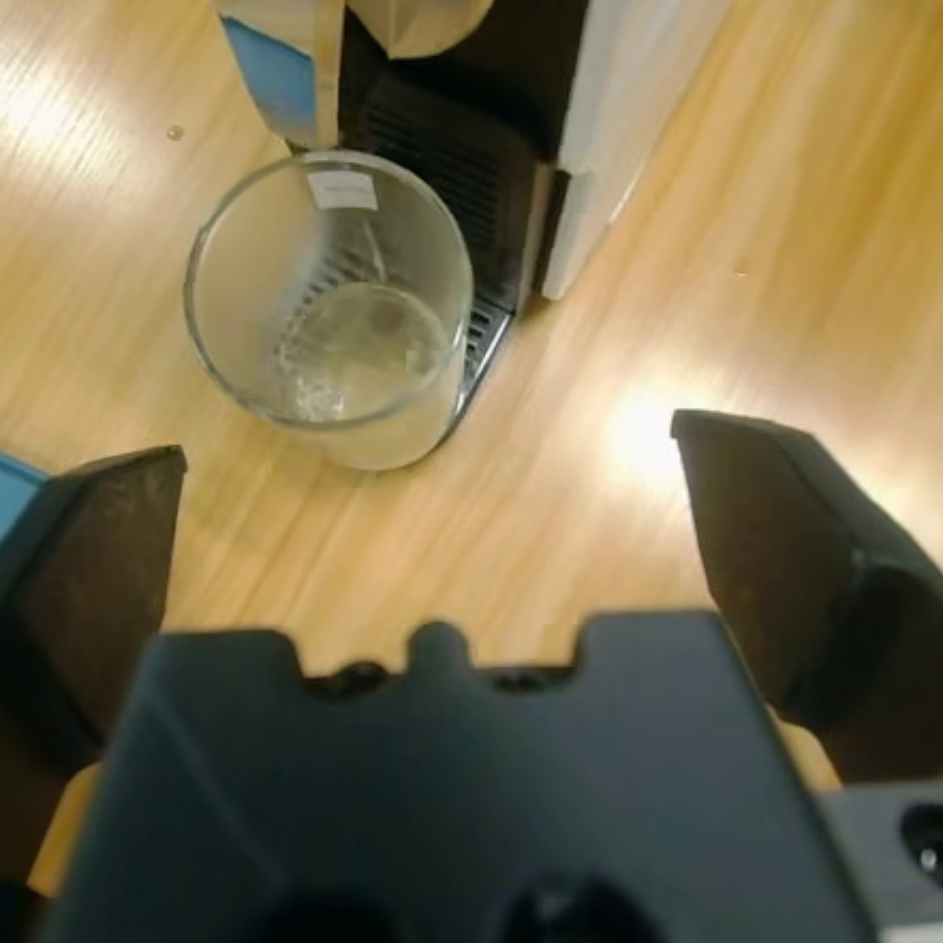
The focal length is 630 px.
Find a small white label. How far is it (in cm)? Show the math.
Pixel: (343, 187)
Edge pixels: (313, 191), (375, 191)
Span in the image = 375 - 313 = 62 px
Actual span ≈ 1.7 cm
Depth = focal length × actual span / span in the image = 630 × 1.7 / 62 = 17.3 cm
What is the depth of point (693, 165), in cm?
27.1
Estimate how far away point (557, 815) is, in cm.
4.4
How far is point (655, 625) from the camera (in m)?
0.056
